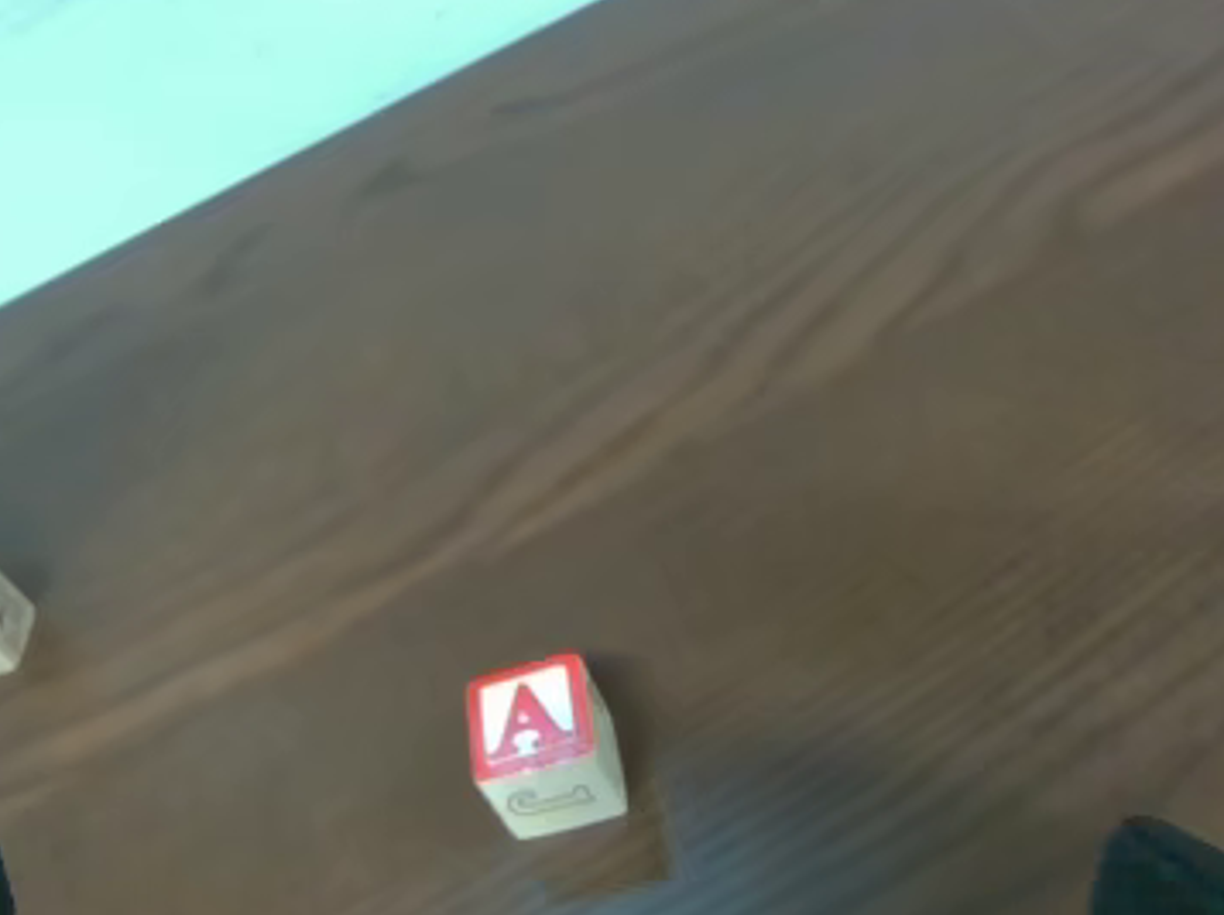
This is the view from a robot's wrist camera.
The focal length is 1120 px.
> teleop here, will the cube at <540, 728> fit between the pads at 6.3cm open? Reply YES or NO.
YES.
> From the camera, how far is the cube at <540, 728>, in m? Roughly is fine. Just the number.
0.26
